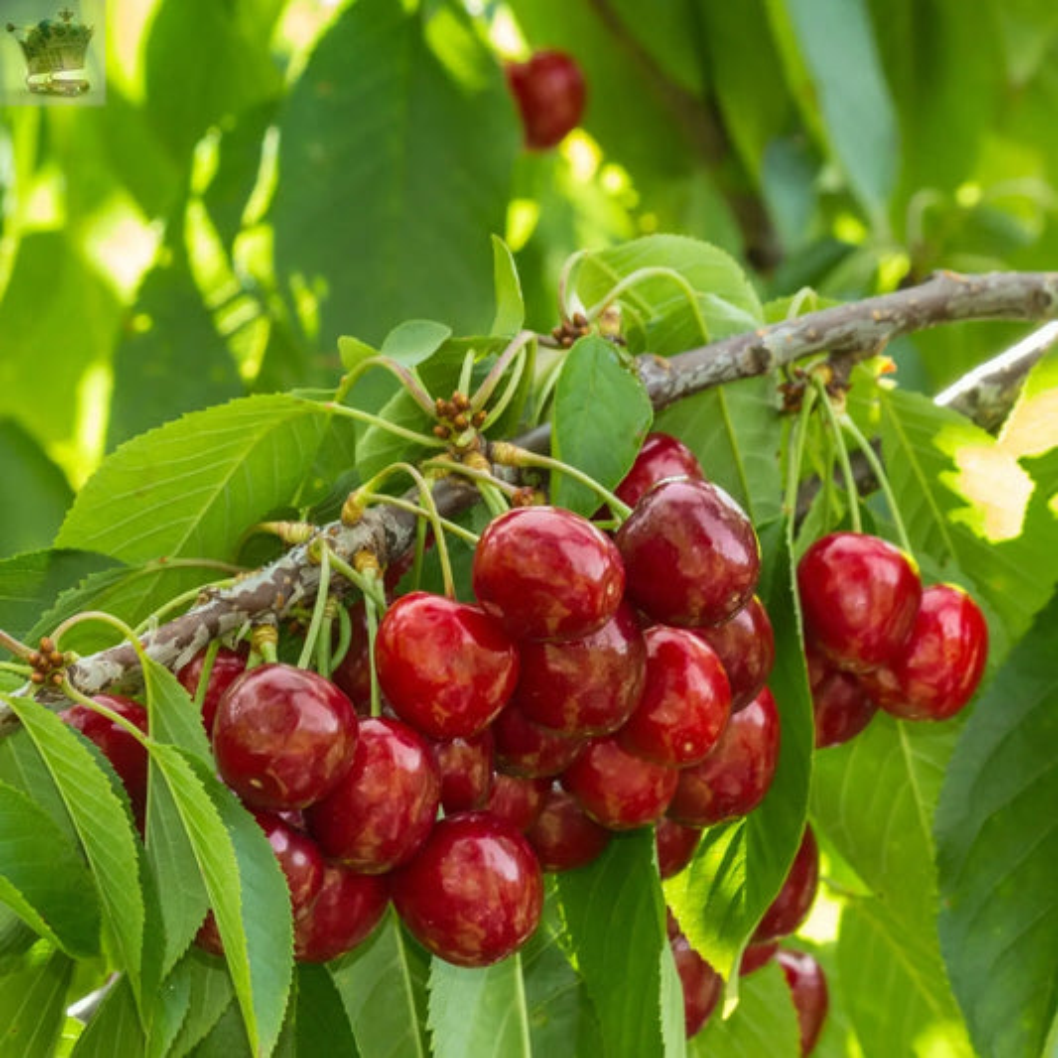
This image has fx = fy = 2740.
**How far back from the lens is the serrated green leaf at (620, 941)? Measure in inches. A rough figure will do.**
18 in.

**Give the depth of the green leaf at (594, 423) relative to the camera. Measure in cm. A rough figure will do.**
46 cm.

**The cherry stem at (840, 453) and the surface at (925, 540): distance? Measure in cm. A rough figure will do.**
5 cm.

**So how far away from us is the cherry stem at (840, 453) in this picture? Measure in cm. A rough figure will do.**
50 cm.

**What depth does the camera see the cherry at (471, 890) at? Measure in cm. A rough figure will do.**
43 cm.

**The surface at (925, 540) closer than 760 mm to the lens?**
Yes.

